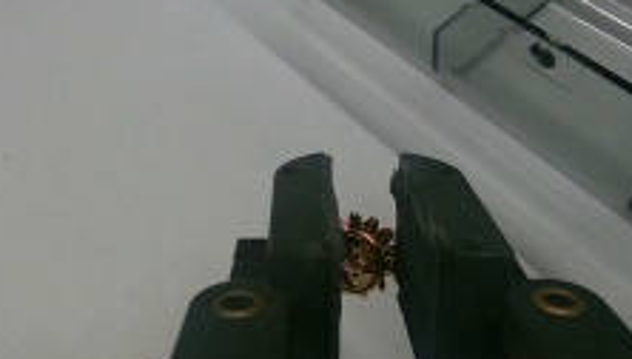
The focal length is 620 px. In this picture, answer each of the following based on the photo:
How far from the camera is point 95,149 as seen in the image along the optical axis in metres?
0.179

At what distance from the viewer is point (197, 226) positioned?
0.161m

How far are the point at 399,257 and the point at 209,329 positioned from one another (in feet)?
0.125

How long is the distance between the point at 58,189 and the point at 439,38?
0.366 feet

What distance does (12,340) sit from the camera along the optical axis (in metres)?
0.152

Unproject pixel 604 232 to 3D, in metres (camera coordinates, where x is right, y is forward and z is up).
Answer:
(0.068, 0.147, -0.012)

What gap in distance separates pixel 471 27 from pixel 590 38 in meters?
0.057

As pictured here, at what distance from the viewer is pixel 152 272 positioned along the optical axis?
156mm

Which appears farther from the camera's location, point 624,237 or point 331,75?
point 331,75

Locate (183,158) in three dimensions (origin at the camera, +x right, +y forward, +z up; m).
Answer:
(-0.037, 0.173, 0.006)

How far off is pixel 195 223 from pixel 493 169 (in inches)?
3.09

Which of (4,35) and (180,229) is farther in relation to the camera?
(4,35)

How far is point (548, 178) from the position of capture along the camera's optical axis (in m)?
0.156

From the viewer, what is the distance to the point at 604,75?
0.378ft

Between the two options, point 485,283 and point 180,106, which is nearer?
point 485,283

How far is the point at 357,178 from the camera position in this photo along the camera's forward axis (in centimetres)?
16.3

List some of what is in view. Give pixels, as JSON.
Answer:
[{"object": "clear box", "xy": [619, 12]}]

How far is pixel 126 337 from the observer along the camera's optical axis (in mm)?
148
